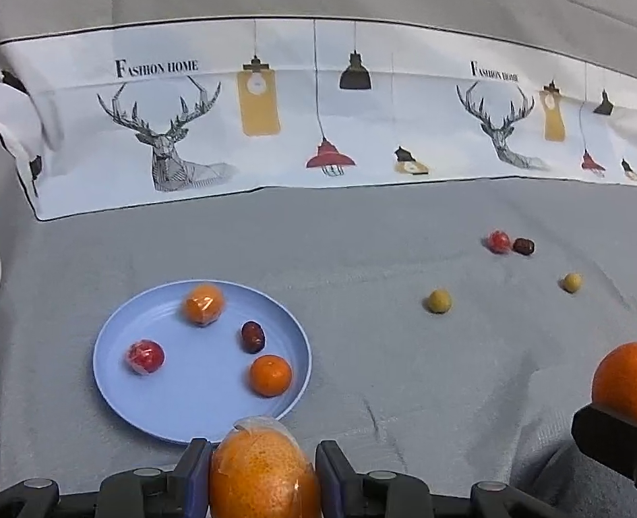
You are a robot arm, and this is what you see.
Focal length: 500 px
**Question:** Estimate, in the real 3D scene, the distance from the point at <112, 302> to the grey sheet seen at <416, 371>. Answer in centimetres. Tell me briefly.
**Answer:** 32.1 cm or so.

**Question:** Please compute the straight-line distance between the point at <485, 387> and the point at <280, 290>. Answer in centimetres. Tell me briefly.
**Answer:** That's roughly 24.1 cm.

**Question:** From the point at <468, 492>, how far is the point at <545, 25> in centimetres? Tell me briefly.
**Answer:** The distance is about 89.3 cm.

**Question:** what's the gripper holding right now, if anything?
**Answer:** an orange in clear plastic wrap

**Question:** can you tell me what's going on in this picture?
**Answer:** a gripper is over a grey cloth surface with various small fruits scattered around and on a plate, and a printed banner lies across the back.

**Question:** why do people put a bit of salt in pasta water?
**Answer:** it seasons the pasta while it cooks.

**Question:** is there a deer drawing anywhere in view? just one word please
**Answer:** yes

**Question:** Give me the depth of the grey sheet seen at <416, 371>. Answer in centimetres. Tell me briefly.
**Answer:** It's roughly 47.4 cm from the lens.

